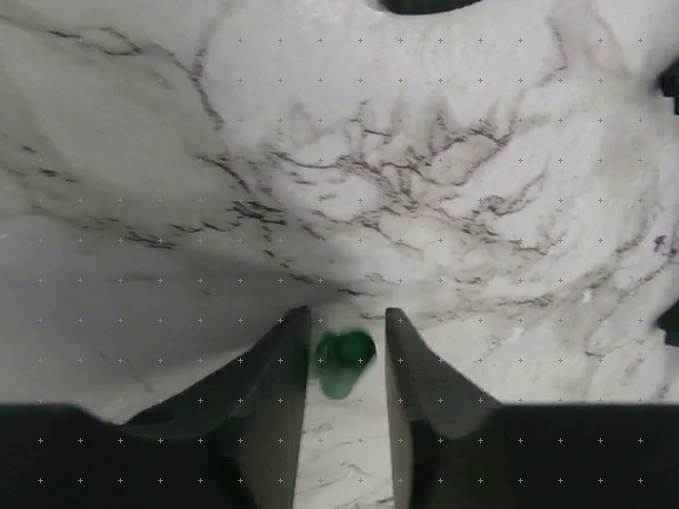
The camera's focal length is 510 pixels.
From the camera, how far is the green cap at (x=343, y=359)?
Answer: approx. 15.5 centimeters
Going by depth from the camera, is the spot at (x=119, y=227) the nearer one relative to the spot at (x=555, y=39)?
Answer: yep
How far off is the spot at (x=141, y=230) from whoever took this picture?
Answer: approx. 12.1 centimeters
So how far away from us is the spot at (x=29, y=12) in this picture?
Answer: approx. 9.4 centimeters
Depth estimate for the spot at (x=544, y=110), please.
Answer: approx. 15.8 centimeters
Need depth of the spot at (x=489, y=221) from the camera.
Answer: approx. 17.0 centimeters
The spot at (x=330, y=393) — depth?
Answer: approx. 16.8 centimeters
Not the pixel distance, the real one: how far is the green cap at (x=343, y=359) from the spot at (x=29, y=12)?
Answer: approx. 11.2 centimeters
